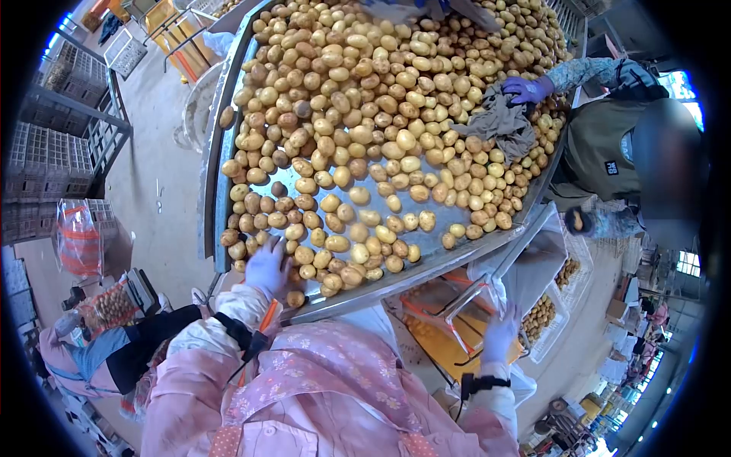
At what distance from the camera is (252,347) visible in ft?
1.20

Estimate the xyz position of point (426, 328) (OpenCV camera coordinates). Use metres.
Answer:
(0.416, 0.632, 1.280)

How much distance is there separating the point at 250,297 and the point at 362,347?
0.22 metres

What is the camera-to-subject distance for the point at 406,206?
56.8cm

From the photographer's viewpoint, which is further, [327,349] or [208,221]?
[208,221]

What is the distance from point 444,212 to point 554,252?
688 millimetres

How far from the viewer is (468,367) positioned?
26.55 inches

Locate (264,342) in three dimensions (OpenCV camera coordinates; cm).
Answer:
(-18.2, 22.8, 38.7)

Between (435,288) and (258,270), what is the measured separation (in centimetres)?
116.7

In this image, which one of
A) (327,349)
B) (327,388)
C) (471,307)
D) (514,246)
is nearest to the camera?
(327,388)

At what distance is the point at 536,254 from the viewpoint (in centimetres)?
84.7

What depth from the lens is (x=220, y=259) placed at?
509 mm

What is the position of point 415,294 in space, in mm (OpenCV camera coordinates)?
(311, 384, 1222)

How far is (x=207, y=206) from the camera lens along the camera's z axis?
47.2 cm

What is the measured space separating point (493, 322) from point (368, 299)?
12.34 inches

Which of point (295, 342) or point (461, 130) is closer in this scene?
point (295, 342)

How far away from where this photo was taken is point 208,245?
49.1cm

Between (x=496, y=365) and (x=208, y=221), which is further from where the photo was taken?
(x=208, y=221)

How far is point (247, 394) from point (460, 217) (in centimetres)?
58.7

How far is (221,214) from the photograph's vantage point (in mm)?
498

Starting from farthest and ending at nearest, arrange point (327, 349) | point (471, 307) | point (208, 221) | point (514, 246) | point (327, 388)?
point (471, 307) > point (514, 246) > point (208, 221) > point (327, 349) > point (327, 388)

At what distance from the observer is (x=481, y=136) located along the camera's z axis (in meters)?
0.51

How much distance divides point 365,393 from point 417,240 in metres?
0.41
